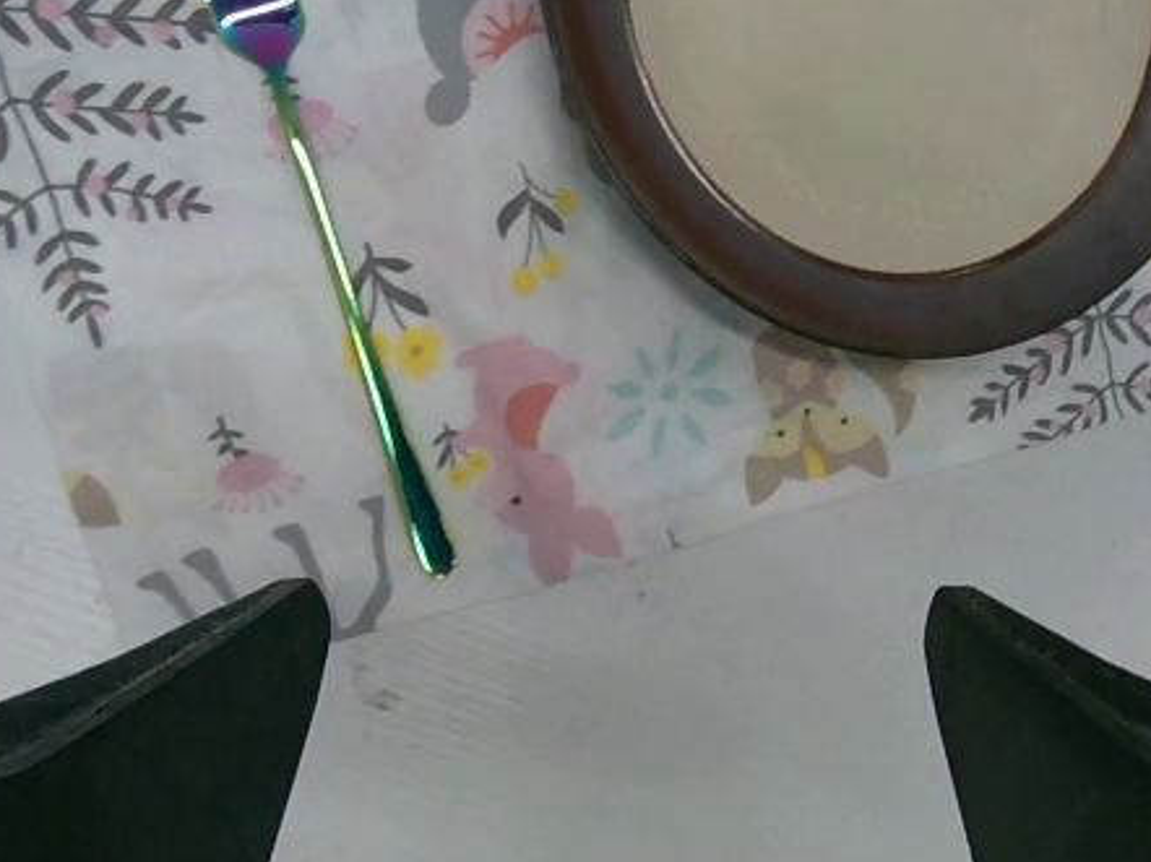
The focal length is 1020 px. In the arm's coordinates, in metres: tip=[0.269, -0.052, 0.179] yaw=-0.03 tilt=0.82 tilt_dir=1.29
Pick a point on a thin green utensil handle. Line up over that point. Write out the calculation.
Thin green utensil handle: pixel (428, 535)
Going straight down, the gripper lands at: (503, 489)
Gap right in the image ≈ -0.023 m
Gap up in the image ≈ -0.014 m
Image right, in the arm's axes = (cos(yaw), sin(yaw)) = (cos(-0.03), sin(-0.03)) = (1.000, -0.030)
Image up, in the arm's axes = (-sin(yaw), cos(yaw)) = (0.030, 1.000)
Move = gap right × image right + gap up × image up = -0.023 × (1.000, -0.030) + (-0.014) × (0.030, 1.000) = (-0.023, -0.013) m
New position = tip + move = (0.269, -0.052) + (-0.023, -0.013) = (0.246, -0.065) m
Length of the move = √((-0.023)² + (-0.013)²) = 0.026 m
Lined up to begin with (within 0.02 m)? 0.026 ≥ 0.02, so no
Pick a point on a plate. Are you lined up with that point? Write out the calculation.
Plate: pixel (915, 92)
Going straight down, the gripper lands at: (503, 489)
Gap right in the image ≈ 0.129 m
Gap up in the image ≈ 0.125 m
Image right, in the arm's axes = (cos(yaw), sin(yaw)) = (cos(-0.03), sin(-0.03)) = (1.000, -0.030)
Image up, in the arm's axes = (-sin(yaw), cos(yaw)) = (0.030, 1.000)
Move = gap right × image right + gap up × image up = 0.129 × (1.000, -0.030) + 0.125 × (0.030, 1.000) = (0.133, 0.121) m
New position = tip + move = (0.269, -0.052) + (0.133, 0.121) = (0.402, 0.069) m
Length of the move = √(0.133² + 0.121²) = 0.180 m
Lined up (within 0.02 m)? 0.180 ≥ 0.02, so no
